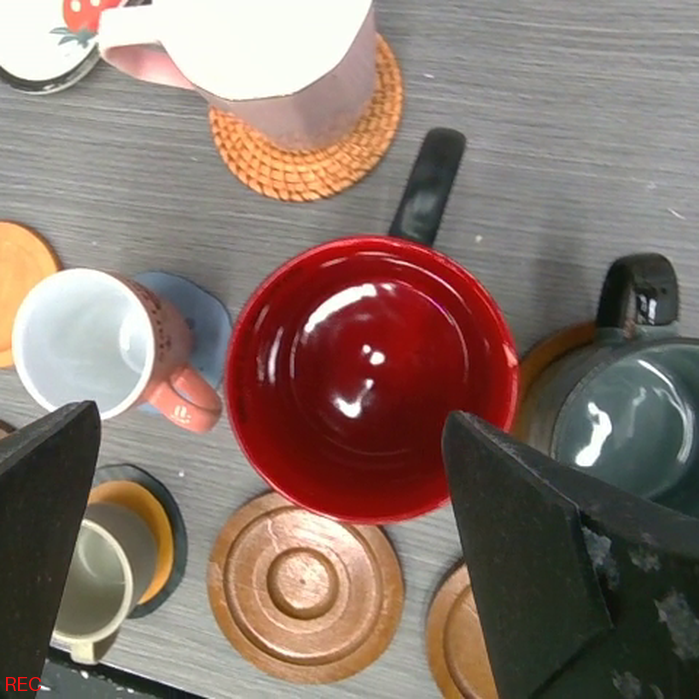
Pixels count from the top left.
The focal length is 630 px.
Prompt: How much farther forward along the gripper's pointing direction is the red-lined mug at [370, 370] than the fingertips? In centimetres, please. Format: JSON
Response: {"estimate_cm": 11.5}

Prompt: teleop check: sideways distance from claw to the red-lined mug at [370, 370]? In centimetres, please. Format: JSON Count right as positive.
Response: {"right_cm": 5.0}

